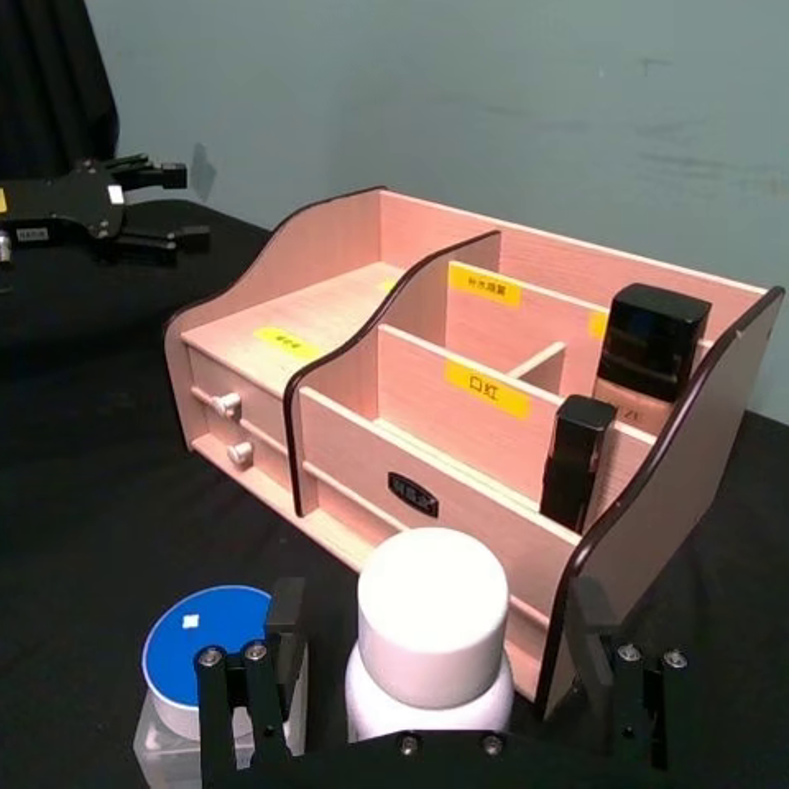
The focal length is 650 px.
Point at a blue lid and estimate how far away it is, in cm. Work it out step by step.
Position in the image: (222, 615)
Endpoints: (151, 689), (251, 587)
Span in the image = √((251 - 151)² + (689 - 587)²) = 143 px
Actual span ≈ 5.1 cm
Distance = focal length × actual span / span in the image = 650 × 5.1 / 143 = 23.2 cm
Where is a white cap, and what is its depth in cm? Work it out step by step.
Position in the image: (434, 592)
Endpoints: (433, 528), (433, 707)
Span in the image = 707 - 528 = 179 px
Actual span ≈ 4.0 cm
Distance = focal length × actual span / span in the image = 650 × 4.0 / 179 = 14.5 cm
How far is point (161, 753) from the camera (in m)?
0.227
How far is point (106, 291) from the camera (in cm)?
64.6
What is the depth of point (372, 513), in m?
0.325
